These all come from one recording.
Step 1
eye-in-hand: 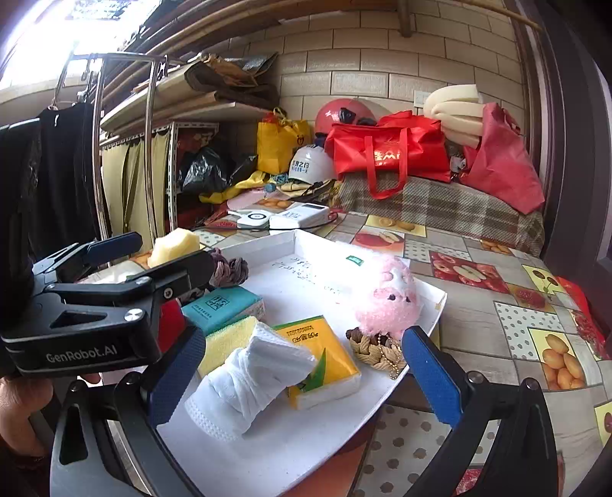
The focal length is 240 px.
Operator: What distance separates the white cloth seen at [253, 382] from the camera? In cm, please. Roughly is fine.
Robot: Roughly 13cm from the viewpoint.
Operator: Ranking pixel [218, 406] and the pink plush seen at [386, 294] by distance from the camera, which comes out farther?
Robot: My answer is the pink plush seen at [386, 294].
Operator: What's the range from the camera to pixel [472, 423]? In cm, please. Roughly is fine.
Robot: Estimated at 4cm.
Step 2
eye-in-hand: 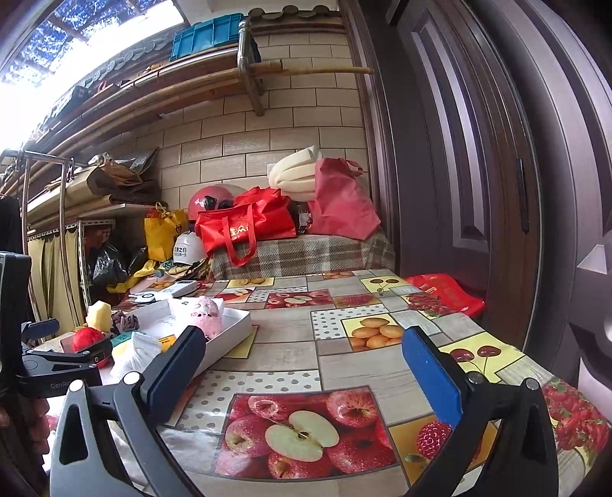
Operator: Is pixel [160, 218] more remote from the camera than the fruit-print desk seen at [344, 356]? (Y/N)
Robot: Y
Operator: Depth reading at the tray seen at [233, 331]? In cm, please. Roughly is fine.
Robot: Its depth is about 36cm.
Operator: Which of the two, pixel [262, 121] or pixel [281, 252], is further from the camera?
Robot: Probably pixel [262, 121].
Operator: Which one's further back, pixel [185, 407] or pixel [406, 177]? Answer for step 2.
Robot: Looks like pixel [406, 177].
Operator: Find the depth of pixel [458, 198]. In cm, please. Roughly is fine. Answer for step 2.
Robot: 69cm or so.
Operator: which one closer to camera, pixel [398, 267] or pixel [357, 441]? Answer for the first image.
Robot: The nearer one is pixel [357, 441].
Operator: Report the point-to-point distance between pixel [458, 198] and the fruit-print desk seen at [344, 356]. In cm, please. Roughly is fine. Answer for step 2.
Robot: Around 72cm.
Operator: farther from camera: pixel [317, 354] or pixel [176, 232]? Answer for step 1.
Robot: Pixel [176, 232], it's more distant.
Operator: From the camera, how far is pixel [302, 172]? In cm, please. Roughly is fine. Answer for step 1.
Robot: Maybe 87cm.
